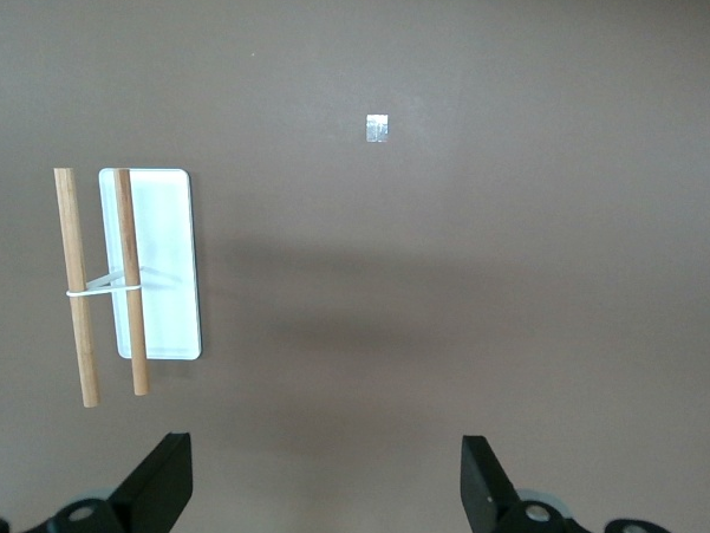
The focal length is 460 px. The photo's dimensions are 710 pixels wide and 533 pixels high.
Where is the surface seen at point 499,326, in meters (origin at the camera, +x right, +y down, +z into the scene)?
(0.183, 0.077, 0.579)

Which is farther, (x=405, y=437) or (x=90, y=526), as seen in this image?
(x=405, y=437)

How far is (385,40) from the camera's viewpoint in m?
0.512

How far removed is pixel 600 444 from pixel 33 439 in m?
0.778

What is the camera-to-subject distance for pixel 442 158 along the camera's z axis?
1.764 feet

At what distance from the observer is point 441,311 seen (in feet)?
1.893

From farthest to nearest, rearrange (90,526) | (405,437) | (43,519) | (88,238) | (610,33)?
(43,519) → (405,437) → (88,238) → (610,33) → (90,526)

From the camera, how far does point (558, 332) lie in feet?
1.901

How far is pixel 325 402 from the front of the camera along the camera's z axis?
1.990 feet

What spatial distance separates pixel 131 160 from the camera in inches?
21.48

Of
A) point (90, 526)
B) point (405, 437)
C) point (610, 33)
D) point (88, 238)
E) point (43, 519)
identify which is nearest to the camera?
point (90, 526)

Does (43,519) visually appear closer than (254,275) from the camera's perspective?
No

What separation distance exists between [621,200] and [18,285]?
0.758 metres

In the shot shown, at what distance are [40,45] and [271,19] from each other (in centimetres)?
26.5

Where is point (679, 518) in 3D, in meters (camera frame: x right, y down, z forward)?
(0.456, 0.353, 0.633)

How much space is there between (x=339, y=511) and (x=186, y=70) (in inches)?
23.92

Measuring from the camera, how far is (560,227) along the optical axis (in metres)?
0.552

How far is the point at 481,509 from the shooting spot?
0.403 feet

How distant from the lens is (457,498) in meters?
0.633

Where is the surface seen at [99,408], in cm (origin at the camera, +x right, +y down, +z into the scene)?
(-34.6, 19.3, 61.6)

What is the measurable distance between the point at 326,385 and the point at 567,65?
0.481 m

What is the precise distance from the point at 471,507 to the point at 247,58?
20.34 inches
